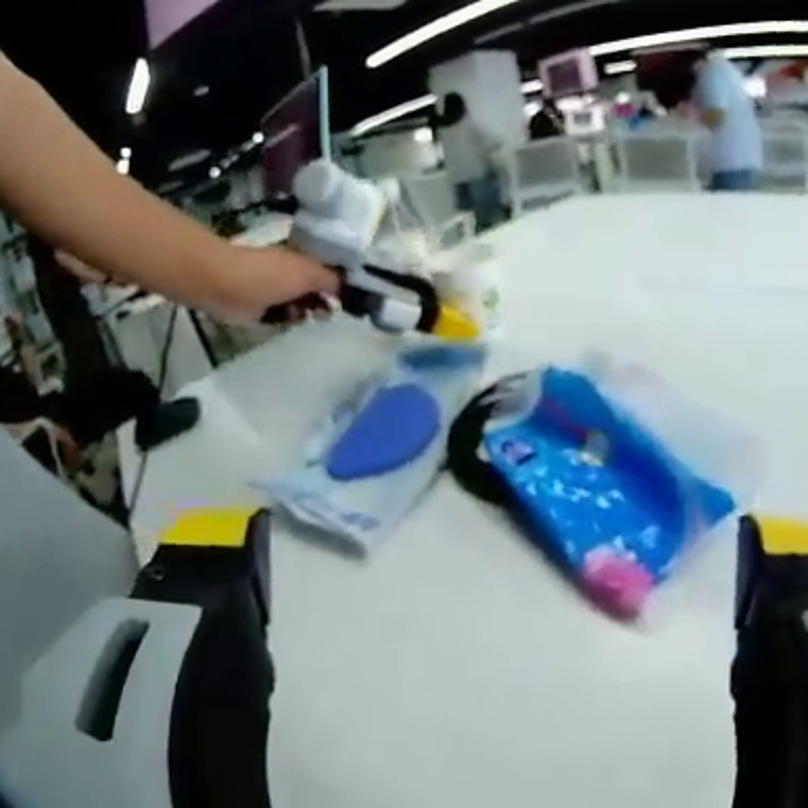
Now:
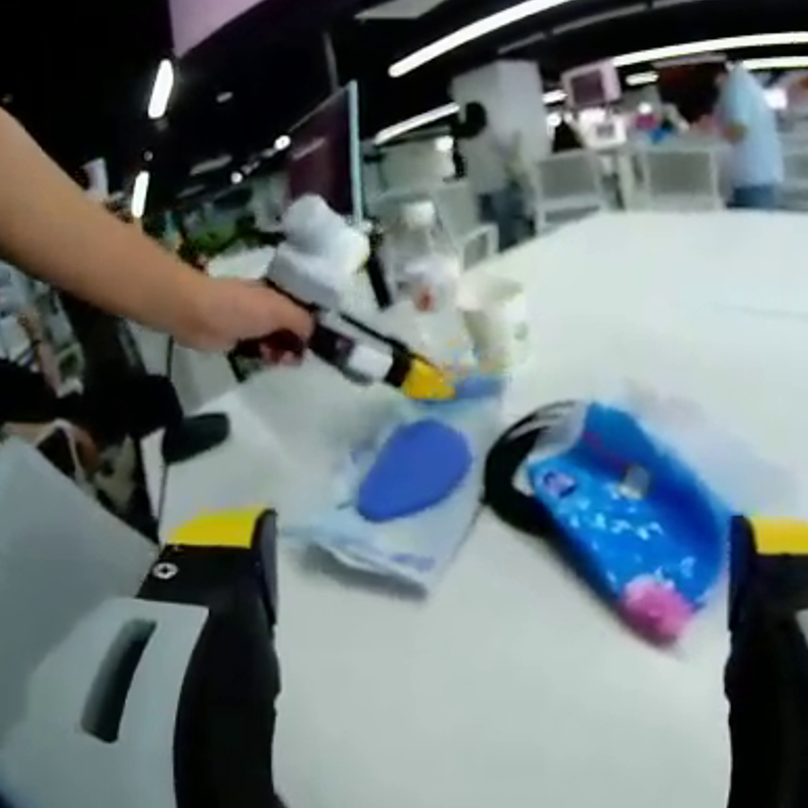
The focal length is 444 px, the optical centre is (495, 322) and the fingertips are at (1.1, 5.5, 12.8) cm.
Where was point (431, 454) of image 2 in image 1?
[405, 416]
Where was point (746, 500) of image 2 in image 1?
[711, 467]
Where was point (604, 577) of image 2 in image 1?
[562, 546]
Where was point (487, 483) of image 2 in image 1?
[450, 449]
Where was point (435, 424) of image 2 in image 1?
[413, 389]
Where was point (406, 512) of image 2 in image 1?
[373, 472]
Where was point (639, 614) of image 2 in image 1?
[599, 585]
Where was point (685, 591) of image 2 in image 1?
[648, 562]
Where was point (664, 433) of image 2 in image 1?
[624, 398]
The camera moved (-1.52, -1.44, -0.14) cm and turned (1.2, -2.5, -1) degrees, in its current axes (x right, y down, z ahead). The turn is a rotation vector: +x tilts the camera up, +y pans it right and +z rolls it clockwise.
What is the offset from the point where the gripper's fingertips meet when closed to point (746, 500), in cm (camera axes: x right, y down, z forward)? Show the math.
Same point in image 1: (711, 467)
Lens distortion: too large to triangulate
Depth by eye ≈ 17.6 cm
Right of the camera ≈ 12.0 cm
Down from the camera ≈ 8.5 cm
From the fingertips = (right, down, depth) - fingertips = (12.0, 8.5, 17.6) - (1.1, 5.5, 12.8) = (10.9, 3.0, 4.8) cm
Would the fingertips close on that exact spot? no
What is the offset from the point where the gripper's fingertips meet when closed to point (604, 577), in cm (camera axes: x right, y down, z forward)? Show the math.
Same point in image 1: (562, 546)
Lens distortion: too large to triangulate
Depth by eye ≈ 18.5 cm
Right of the camera ≈ 5.3 cm
Down from the camera ≈ 12.4 cm
From the fingertips = (right, down, depth) - fingertips = (5.3, 12.4, 18.5) - (1.1, 5.5, 12.8) = (4.2, 6.9, 5.7) cm
Would the fingertips close on that exact spot? no
